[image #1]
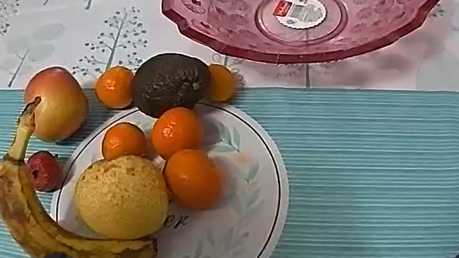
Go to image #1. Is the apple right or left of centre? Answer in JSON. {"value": "left"}
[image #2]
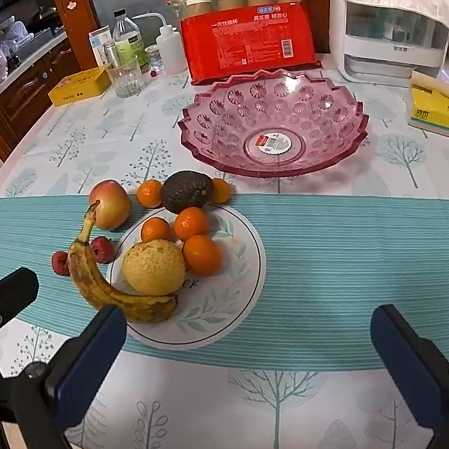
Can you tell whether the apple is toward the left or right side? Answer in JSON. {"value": "left"}
